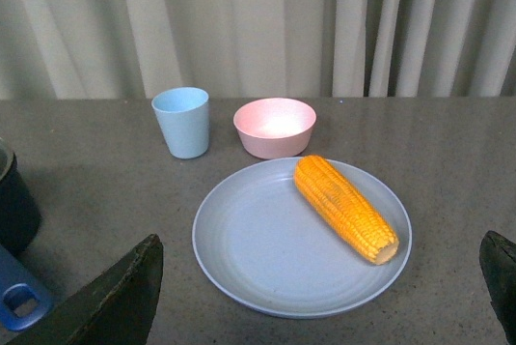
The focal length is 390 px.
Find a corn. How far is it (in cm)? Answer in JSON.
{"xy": [332, 195], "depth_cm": 41.0}
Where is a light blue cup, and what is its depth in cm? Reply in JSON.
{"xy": [182, 114], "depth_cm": 50.7}
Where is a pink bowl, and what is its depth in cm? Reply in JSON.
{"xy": [274, 126], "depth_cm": 61.8}
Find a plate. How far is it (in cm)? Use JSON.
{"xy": [265, 248], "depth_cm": 40.5}
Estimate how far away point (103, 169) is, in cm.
54.1
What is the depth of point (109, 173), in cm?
53.4
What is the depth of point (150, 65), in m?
0.695
